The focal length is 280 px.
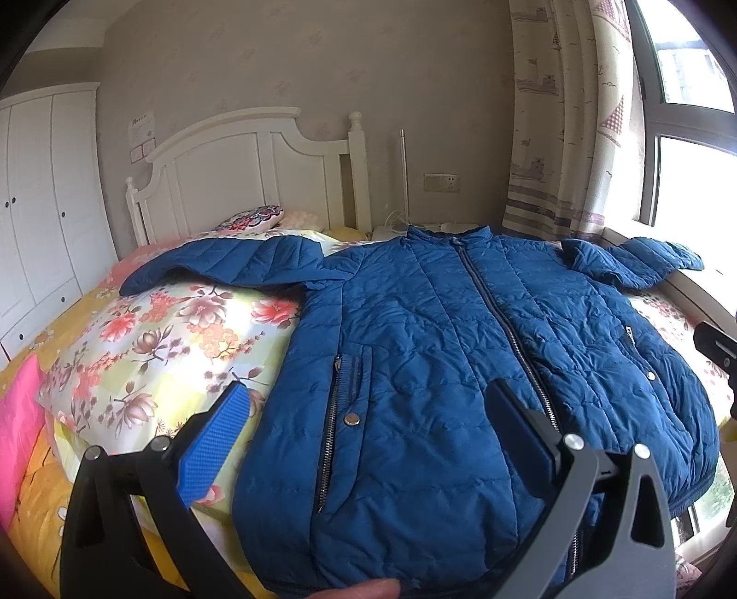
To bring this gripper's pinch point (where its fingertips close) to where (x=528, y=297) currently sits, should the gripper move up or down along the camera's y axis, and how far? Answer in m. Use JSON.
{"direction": "up", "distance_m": 0.045}

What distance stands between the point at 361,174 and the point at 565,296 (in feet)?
3.510

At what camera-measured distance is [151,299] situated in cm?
37.5

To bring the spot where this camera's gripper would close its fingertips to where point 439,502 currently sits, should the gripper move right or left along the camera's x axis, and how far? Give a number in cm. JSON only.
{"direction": "right", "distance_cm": 4.7}

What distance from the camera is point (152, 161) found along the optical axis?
113.2 centimetres

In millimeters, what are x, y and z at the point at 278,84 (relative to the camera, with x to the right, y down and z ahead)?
(-419, -1044, 1002)

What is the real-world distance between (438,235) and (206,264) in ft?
1.599

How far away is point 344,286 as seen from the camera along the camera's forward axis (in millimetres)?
440

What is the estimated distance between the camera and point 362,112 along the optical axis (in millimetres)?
1073

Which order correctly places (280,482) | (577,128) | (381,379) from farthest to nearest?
(577,128)
(381,379)
(280,482)

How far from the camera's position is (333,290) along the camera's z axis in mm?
419

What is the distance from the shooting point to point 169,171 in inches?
46.08

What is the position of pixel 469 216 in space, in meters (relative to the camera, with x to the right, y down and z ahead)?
(0.503, -0.431, 1.287)

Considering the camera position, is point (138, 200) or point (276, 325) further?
point (138, 200)

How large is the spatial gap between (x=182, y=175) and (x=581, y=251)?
1711mm

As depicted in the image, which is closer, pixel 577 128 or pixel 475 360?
pixel 475 360

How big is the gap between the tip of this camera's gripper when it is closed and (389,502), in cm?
9.9

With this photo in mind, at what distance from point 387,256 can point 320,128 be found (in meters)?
0.959

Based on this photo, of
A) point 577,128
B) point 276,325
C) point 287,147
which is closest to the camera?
point 276,325

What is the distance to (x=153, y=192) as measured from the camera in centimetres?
122.7

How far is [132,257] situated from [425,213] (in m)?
1.599

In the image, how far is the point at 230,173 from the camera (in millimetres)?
1200

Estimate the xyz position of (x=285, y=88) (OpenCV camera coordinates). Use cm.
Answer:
(-38.3, -101.7, 101.4)

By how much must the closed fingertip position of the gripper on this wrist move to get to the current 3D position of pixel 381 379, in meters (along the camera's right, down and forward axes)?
(0.014, 0.036, 0.130)

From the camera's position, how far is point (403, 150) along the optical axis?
3.735 feet

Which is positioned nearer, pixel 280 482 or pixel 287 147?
pixel 280 482

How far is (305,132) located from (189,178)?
0.684 meters
